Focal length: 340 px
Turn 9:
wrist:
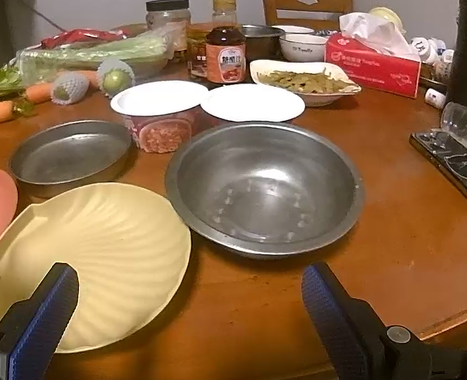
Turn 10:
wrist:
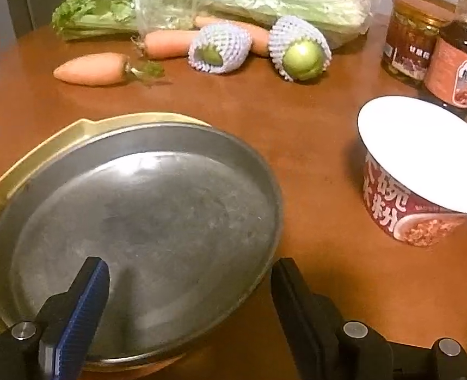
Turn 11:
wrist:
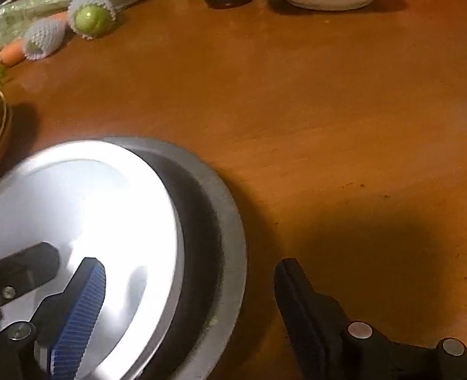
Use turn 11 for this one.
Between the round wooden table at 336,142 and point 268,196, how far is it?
55 mm
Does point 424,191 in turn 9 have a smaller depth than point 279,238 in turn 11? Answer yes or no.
No
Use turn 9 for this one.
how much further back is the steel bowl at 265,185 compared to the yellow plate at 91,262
74 mm
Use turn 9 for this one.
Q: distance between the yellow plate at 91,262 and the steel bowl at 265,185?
158 mm
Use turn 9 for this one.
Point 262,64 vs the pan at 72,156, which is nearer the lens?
The pan at 72,156
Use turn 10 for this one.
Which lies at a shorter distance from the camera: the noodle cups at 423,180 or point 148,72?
The noodle cups at 423,180
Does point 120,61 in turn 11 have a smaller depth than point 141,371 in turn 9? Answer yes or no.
No
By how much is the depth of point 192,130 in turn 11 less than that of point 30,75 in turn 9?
272 mm
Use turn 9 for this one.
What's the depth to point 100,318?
181 mm
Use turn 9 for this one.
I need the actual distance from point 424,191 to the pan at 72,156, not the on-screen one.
384 mm
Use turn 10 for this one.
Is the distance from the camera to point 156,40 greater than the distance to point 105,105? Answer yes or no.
Yes
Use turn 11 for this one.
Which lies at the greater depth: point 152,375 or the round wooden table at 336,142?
The round wooden table at 336,142
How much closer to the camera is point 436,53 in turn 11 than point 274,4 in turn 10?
90 mm
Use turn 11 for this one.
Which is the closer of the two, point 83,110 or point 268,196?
Point 268,196
